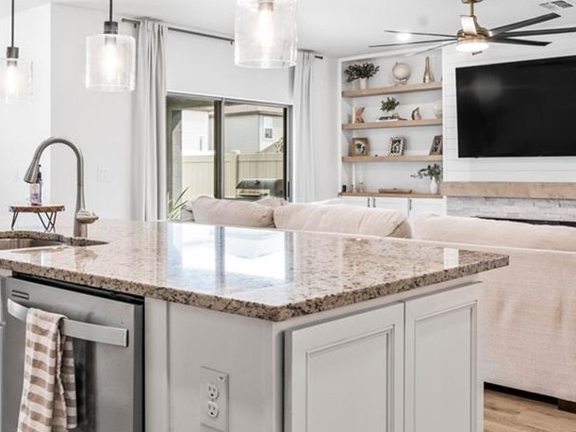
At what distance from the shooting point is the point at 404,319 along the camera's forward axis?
5.97 ft

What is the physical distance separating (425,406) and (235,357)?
66 centimetres

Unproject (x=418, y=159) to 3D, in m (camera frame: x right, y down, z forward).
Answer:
(1.42, -0.64, 8.47)

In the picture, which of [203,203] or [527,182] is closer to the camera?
[203,203]

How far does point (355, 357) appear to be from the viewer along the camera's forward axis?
1653 millimetres

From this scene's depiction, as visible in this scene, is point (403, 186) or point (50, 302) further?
point (403, 186)

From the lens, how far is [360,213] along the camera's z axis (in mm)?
3860

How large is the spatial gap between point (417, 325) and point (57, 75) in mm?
4732

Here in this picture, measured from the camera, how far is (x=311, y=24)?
6.93 meters

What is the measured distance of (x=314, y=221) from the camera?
13.4ft

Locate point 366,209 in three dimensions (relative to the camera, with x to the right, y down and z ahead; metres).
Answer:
(0.38, -0.03, 3.78)

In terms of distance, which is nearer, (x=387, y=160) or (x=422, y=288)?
(x=422, y=288)

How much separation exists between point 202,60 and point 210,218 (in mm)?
2916

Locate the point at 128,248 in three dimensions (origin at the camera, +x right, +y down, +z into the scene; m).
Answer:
(-0.53, 0.11, 2.35)

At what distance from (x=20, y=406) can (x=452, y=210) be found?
258 inches

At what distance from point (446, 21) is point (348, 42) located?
135cm

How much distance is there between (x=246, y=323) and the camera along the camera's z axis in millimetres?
1448

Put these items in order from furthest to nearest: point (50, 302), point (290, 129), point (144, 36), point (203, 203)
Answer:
point (290, 129), point (144, 36), point (203, 203), point (50, 302)

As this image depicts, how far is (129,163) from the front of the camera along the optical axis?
6391 mm

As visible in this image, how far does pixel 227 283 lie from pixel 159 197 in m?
5.12

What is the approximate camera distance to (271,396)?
1433 mm

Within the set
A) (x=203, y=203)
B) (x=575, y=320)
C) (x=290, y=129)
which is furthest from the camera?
(x=290, y=129)

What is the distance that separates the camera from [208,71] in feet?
24.2
